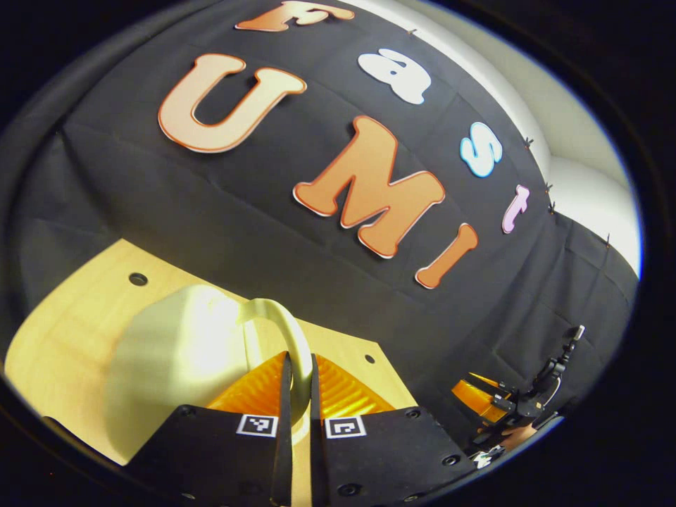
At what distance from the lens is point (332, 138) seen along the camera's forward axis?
508mm

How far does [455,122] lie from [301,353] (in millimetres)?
838

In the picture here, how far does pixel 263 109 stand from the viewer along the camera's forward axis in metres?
0.414

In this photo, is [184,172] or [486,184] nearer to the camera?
[184,172]

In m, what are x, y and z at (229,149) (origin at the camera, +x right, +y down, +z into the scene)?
(-0.252, -0.290, 0.445)

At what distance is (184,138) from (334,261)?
1.990ft

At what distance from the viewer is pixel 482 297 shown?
929mm

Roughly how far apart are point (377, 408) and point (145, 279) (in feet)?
2.310

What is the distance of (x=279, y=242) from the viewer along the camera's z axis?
63.5 centimetres

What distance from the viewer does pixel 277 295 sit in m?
0.747

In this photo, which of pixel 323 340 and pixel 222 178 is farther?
pixel 323 340

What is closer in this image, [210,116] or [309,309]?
[210,116]

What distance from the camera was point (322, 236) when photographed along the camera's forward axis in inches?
26.09

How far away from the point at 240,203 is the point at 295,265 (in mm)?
279

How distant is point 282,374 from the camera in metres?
0.104

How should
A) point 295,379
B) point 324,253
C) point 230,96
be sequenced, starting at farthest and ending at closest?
point 324,253
point 230,96
point 295,379

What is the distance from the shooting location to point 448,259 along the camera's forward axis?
81.7cm

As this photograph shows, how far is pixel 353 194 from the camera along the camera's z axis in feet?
1.999

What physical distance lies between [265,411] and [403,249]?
2.491ft

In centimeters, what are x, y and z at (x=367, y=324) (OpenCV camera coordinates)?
(13.6, 34.9, 94.1)

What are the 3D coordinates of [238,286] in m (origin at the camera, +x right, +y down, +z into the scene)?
(-0.324, 0.126, 0.679)

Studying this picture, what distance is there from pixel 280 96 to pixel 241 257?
522 millimetres

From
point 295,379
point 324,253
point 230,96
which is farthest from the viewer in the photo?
point 324,253
